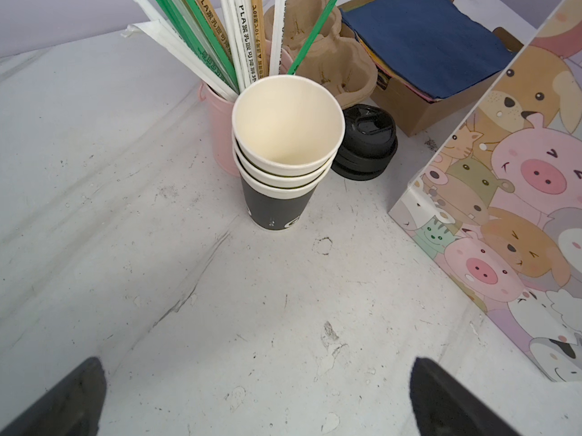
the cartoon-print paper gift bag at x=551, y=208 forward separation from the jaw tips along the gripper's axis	12 cm
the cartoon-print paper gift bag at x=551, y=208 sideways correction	right 20 cm
